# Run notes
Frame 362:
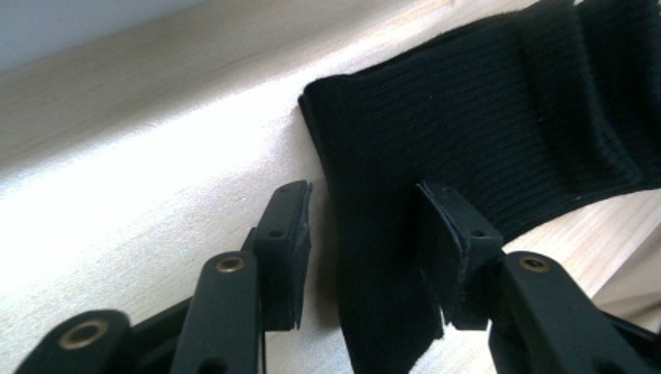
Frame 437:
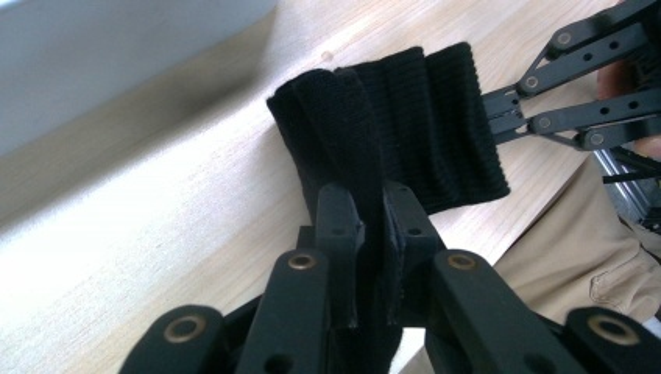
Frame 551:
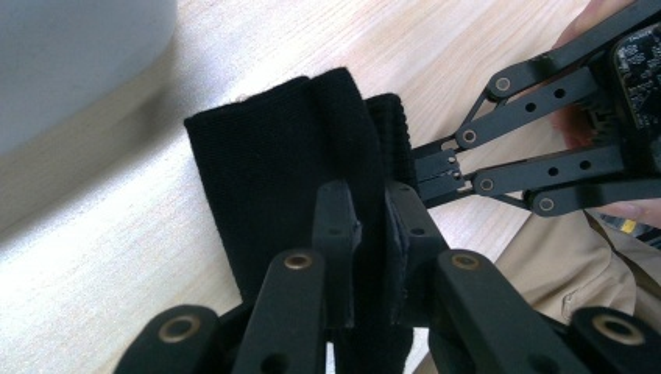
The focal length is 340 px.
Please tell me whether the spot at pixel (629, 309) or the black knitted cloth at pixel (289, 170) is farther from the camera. the spot at pixel (629, 309)
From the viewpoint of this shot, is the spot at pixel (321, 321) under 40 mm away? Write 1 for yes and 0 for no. 0
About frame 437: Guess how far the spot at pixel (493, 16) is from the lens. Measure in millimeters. 216 mm
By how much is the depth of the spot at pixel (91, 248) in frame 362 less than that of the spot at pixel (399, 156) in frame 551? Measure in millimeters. 33 mm
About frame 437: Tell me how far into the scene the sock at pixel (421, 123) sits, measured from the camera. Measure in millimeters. 156 mm
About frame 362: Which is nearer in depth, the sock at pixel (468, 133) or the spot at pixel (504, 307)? the spot at pixel (504, 307)
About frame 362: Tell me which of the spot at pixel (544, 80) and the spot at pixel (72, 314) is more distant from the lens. the spot at pixel (544, 80)
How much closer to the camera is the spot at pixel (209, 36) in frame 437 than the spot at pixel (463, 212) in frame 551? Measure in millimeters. 46 mm
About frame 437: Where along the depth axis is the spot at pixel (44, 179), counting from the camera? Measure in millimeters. 133 mm
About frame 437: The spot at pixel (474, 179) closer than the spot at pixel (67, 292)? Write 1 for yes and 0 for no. 0
